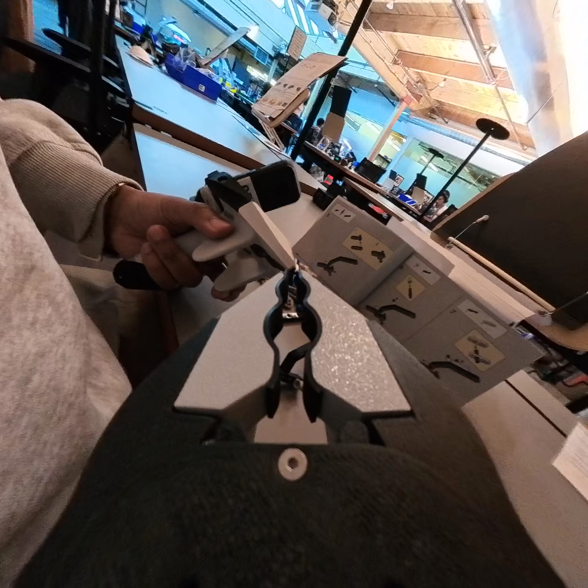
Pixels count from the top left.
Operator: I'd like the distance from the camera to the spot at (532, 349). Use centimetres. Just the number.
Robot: 26.3
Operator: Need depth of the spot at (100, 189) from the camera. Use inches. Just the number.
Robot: 7.8
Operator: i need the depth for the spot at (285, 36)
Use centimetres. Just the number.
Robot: 492.4
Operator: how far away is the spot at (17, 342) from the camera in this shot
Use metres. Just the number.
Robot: 0.105
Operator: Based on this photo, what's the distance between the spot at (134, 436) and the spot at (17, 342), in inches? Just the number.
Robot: 3.7
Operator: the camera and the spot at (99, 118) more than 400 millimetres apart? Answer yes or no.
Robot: Yes
